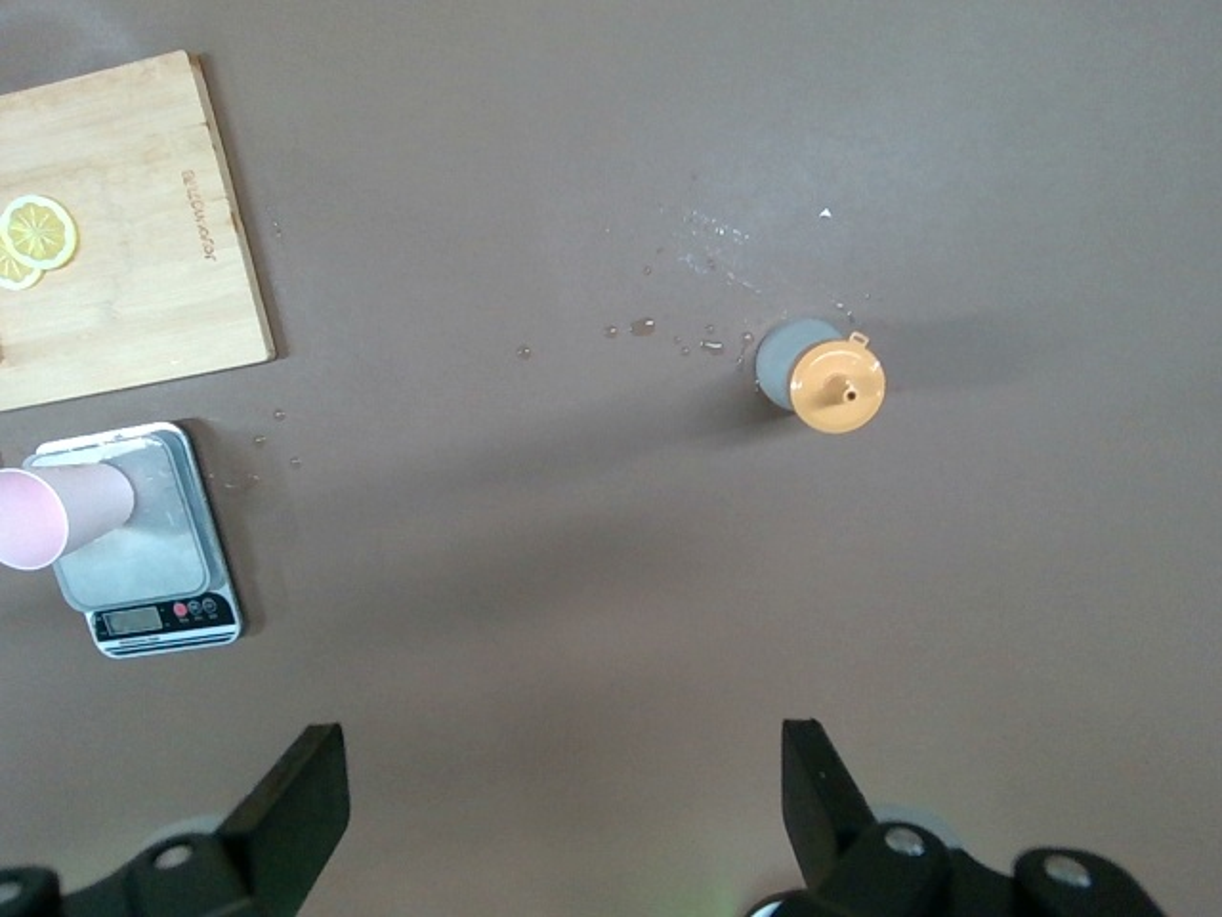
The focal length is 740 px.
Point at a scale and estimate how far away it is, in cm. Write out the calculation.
Pixel: (149, 587)
Opposite edges: (55, 566), (213, 522)
Size in the image = √((213 - 55)² + (566 - 522)²) = 164 px
Physical size ≈ 14.8 cm
Distance from the camera = focal length × physical size / size in the image = 740 × 14.8 / 164 = 66.8 cm
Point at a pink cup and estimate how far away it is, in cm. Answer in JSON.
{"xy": [58, 511], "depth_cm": 53.3}
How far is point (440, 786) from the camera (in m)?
0.69
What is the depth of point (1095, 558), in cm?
58.0
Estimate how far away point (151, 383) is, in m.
0.62
